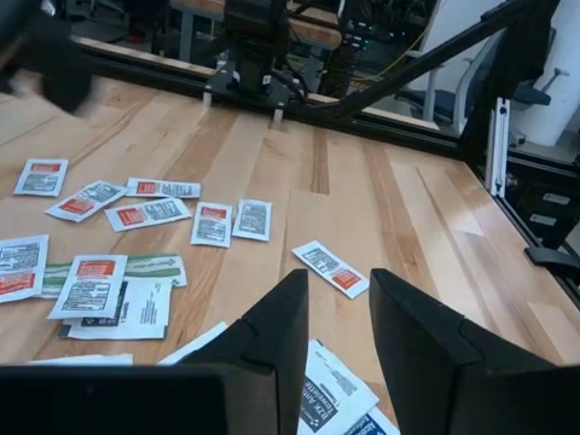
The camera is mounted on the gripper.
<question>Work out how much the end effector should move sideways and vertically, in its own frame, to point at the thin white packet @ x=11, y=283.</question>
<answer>It's 0.188 m to the left and 0.060 m down.</answer>
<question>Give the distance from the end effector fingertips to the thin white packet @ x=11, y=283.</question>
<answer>0.226 m in a straight line.</answer>
